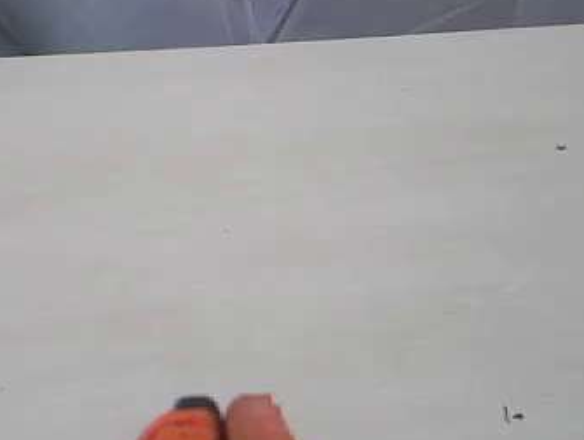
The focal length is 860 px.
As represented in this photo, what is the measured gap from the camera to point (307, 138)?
564mm

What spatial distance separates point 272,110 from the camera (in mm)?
597

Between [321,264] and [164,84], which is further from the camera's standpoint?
[164,84]

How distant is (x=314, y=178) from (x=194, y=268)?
0.373ft

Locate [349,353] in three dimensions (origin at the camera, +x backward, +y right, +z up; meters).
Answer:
(-0.393, 0.026, -0.061)

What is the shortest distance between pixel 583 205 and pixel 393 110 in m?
0.15

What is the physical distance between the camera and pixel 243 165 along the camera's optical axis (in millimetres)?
534

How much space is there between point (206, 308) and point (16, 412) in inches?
4.09

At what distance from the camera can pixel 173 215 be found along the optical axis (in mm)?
483

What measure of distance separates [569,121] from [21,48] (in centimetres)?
54.0

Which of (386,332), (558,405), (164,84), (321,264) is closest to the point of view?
(558,405)

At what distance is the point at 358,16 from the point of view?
83.6cm

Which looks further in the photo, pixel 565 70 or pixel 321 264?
pixel 565 70

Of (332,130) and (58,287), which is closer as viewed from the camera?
(58,287)

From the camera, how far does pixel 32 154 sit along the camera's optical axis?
0.54m

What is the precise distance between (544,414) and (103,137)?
0.33 m

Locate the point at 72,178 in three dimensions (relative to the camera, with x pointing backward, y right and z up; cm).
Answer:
(-51.4, -13.4, 2.5)

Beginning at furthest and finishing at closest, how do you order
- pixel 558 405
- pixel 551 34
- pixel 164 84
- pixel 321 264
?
pixel 551 34
pixel 164 84
pixel 321 264
pixel 558 405

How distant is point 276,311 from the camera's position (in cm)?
41.6

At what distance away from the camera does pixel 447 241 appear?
0.47 meters

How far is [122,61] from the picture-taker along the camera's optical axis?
0.66m

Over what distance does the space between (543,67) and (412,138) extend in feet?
0.52

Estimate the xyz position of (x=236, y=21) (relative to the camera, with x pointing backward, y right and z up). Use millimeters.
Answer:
(-826, -54, 190)
